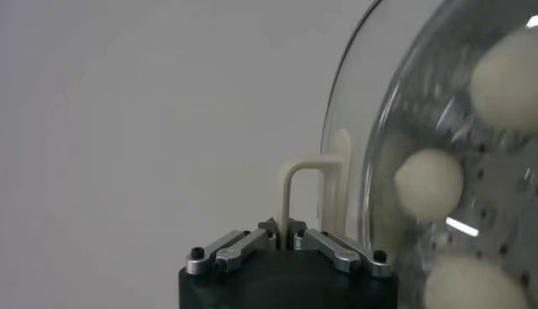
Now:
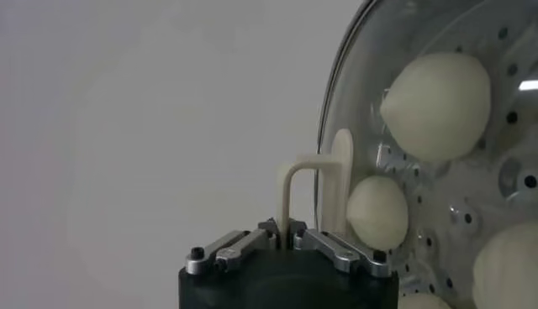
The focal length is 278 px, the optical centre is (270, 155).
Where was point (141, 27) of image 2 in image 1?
out of view
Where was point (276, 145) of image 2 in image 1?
[319, 123]
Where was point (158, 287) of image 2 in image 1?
[176, 237]
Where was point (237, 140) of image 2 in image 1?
[282, 111]
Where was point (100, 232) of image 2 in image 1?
[133, 173]
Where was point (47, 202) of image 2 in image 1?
[91, 134]
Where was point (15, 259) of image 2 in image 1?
[51, 182]
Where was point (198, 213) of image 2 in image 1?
[230, 174]
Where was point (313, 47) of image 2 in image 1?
[375, 34]
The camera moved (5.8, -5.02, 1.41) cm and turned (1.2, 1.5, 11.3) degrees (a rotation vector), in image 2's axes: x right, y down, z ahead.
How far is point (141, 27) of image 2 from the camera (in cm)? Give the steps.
Same point in image 1: out of view, so can't triangulate
Depth ~ 49.2 cm
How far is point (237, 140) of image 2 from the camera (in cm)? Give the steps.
Same point in image 1: (282, 111)
Lens distortion: small
Without the rotation = (282, 111) rotated by (-1.2, -1.5, -11.3) degrees = (266, 116)
Parallax in x = 266 - 237 = 29 px
Pixels from centre = 266 - 270 = -4 px
Depth = (focal length * move right - pixels from centre * move ahead) / parallax = (278 * 5.8 - (-4) * 1.41) / 29 = (1612.4 - (-5.64)) / 29 = 1618.04 / 29 = 55.8 cm
